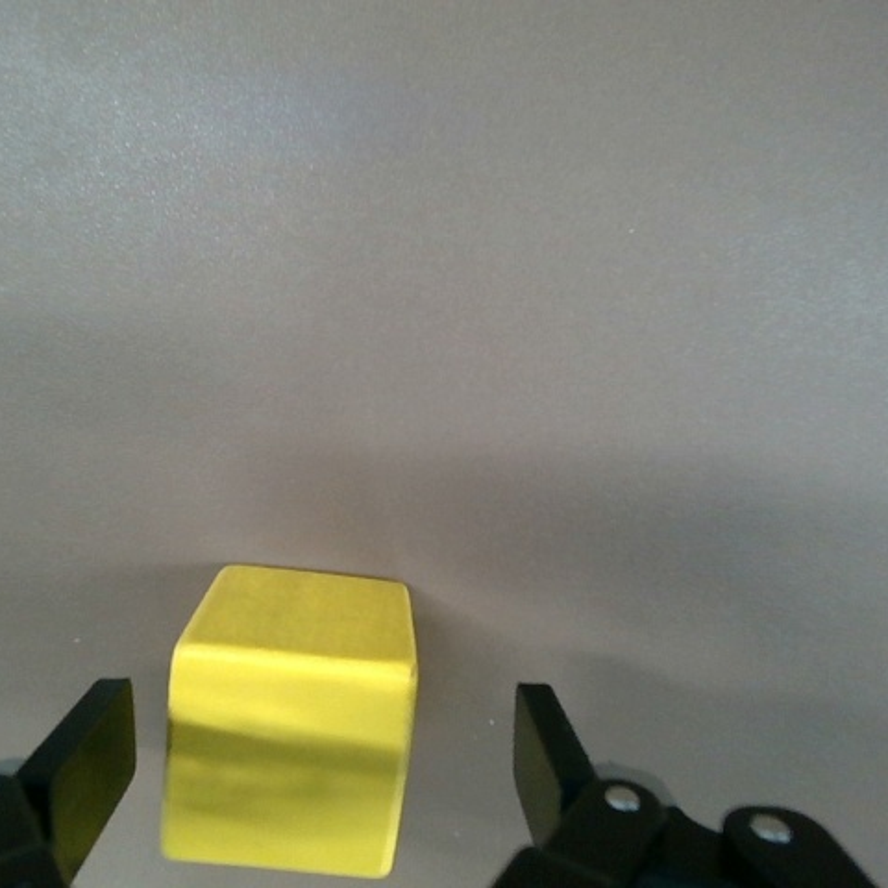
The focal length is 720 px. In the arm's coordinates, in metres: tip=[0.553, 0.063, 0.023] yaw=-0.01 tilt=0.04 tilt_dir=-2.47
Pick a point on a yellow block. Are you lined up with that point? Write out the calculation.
Yellow block: pixel (291, 740)
Where the gripper would land: (331, 707)
Error right in the picture ≈ -0.005 m
Error up in the picture ≈ 0.005 m (measured in the arm's xy plane; from this camera angle, the point appears below the landing spot)
Picture right, in the arm's axes = (cos(yaw), sin(yaw)) = (cos(-0.01), sin(-0.01)) = (1.000, -0.010)
Picture up, in the arm's axes = (-sin(yaw), cos(yaw)) = (0.010, 1.000)
Move = error right × picture right + error up × picture up = -0.005 × (1.000, -0.010) + 0.005 × (0.010, 1.000) = (-0.005, 0.005) m
Goal = tip + move = (0.553, 0.063) + (-0.005, 0.005) = (0.548, 0.068) m
Length of the move = √((-0.005)² + 0.005²) = 0.007 m
Lined up (within 0.02 m)? 0.007 < 0.02, so yes
